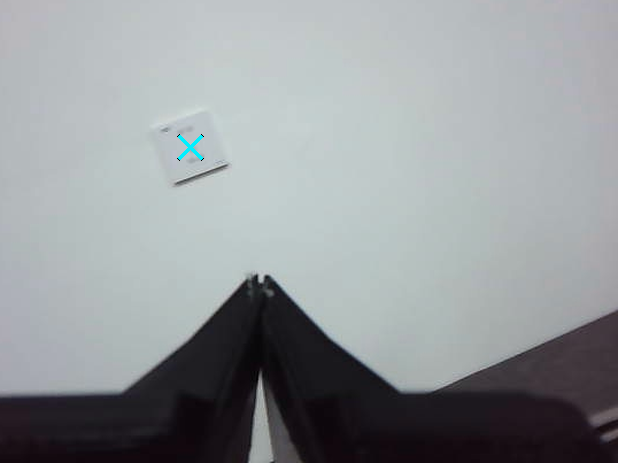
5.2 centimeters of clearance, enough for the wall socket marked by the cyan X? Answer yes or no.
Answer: No
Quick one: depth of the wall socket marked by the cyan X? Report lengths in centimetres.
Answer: ~81.2 centimeters
